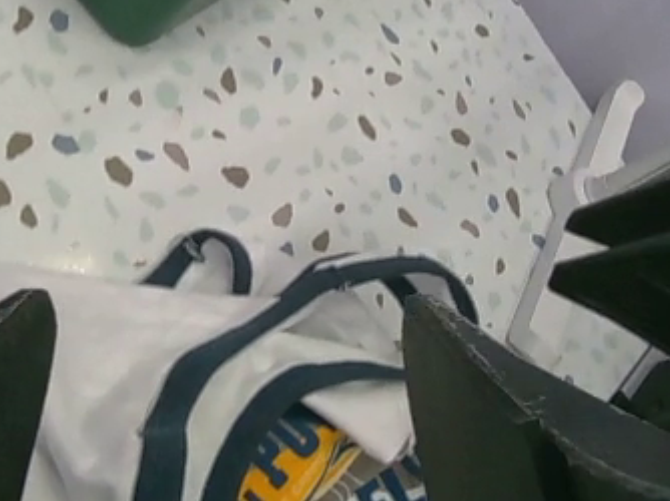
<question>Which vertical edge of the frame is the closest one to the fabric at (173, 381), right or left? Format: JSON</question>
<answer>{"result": "left"}</answer>
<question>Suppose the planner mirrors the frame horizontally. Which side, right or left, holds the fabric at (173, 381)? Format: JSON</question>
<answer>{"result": "right"}</answer>
